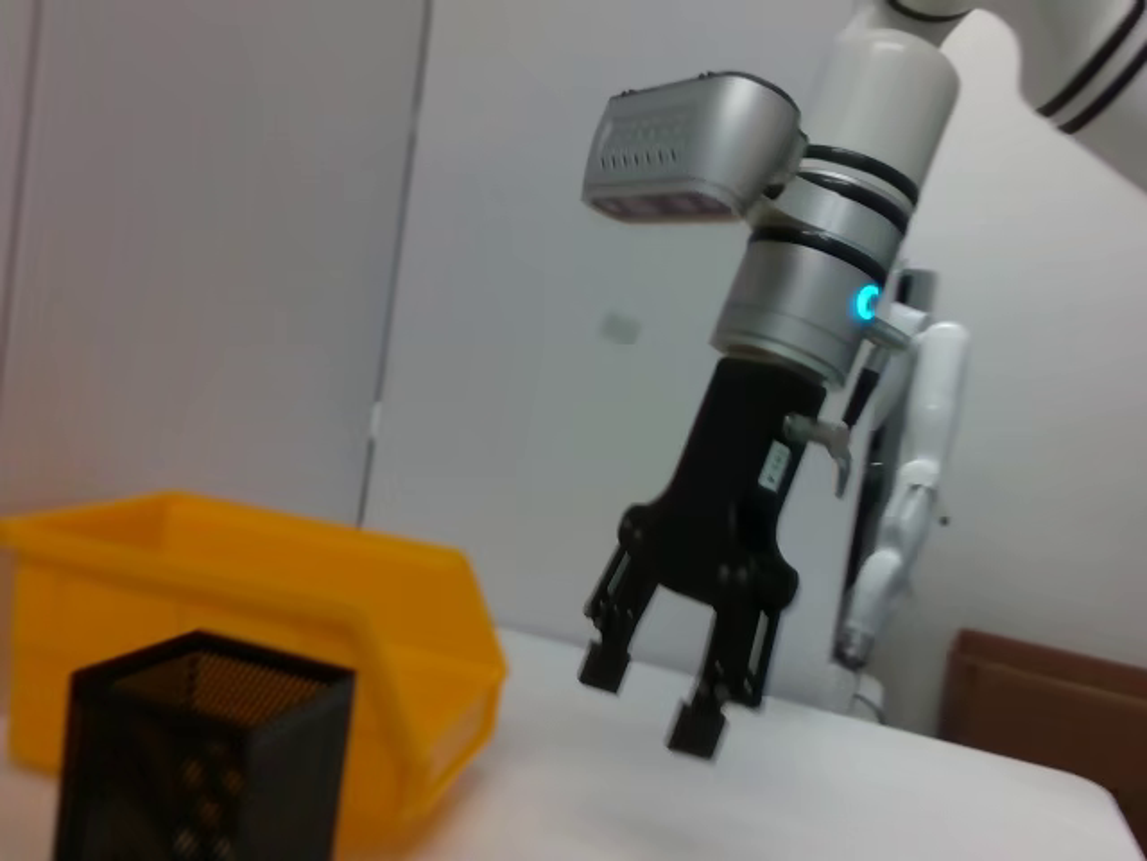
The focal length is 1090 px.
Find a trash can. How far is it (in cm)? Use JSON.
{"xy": [271, 594], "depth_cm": 47.4}
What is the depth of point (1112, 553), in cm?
271.1
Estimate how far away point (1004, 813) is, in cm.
67.3
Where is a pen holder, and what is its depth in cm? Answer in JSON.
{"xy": [189, 756], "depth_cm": 35.2}
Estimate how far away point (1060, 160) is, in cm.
266.2
